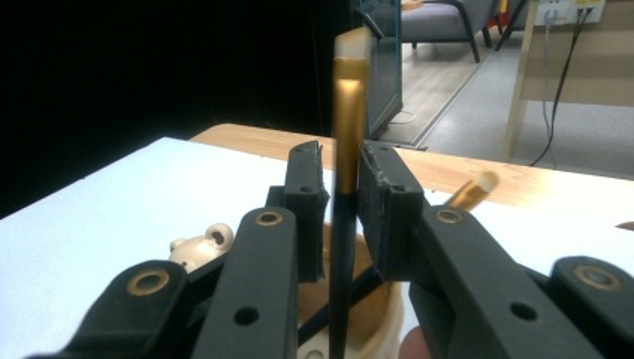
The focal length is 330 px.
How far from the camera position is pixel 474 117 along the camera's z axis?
6.508 ft

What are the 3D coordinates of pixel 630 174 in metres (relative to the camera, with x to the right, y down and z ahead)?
(1.253, -0.020, 1.292)

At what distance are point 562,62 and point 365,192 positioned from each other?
1.382 metres

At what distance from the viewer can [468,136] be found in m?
1.801

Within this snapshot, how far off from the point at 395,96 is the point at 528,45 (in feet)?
2.921

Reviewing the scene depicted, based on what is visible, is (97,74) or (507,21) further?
(507,21)

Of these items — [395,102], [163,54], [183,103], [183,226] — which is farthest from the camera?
[395,102]

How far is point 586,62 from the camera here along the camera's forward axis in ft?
3.565

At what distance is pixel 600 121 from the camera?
1673 millimetres

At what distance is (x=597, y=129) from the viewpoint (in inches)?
63.85

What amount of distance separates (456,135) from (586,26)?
835 mm

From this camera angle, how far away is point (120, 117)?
110.1cm

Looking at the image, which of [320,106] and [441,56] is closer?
[320,106]

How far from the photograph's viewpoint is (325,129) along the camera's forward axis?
1.411 metres

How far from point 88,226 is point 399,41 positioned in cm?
190.9

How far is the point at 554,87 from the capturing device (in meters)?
1.164

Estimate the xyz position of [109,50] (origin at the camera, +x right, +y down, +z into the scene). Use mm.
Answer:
(-663, -414, 1034)

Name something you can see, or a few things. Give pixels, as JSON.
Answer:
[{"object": "gold ferrule", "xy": [346, 127]}]
